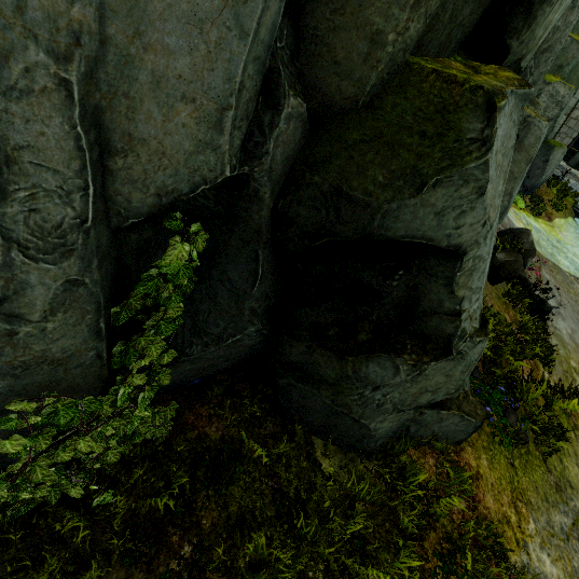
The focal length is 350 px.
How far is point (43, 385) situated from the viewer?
2.83 meters

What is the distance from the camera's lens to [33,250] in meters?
2.09

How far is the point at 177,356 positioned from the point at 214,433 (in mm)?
1443

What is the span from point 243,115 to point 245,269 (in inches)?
60.4

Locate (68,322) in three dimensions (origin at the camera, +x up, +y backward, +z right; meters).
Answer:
(-0.24, -2.52, -1.60)

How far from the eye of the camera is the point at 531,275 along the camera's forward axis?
9501mm

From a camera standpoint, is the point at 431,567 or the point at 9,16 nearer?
the point at 9,16

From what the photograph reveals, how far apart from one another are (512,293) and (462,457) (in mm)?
4309

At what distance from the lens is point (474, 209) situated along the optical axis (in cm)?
316

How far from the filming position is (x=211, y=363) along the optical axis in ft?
14.5

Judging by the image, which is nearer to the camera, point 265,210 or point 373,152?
point 373,152

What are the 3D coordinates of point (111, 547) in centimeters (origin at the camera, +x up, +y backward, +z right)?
(-262, -356, -181)

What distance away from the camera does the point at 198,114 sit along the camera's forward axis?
2203 millimetres

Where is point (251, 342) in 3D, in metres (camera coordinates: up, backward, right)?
(-0.64, -4.16, -0.45)

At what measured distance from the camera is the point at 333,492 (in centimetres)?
436

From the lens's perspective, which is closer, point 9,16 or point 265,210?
point 9,16

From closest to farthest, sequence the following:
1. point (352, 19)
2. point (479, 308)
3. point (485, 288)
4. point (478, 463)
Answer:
point (352, 19) < point (479, 308) < point (478, 463) < point (485, 288)

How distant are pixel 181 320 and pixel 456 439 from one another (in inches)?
171

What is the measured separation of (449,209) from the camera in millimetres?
3026

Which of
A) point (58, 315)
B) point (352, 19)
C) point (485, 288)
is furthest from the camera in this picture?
point (485, 288)

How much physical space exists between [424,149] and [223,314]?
2.57m

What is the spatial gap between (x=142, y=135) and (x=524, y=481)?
23.4 ft

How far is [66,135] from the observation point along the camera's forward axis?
1863 mm
